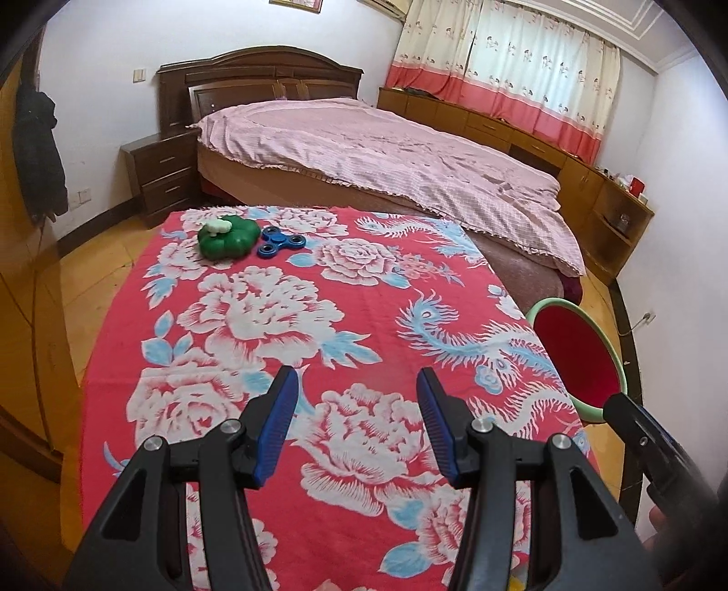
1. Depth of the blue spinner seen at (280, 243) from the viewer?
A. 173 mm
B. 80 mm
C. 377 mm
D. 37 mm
C
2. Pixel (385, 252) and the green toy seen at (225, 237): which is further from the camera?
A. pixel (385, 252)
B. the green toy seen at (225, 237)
A
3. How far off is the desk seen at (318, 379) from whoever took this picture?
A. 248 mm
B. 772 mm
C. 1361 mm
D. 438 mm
A
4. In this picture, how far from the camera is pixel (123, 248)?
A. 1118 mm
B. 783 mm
A
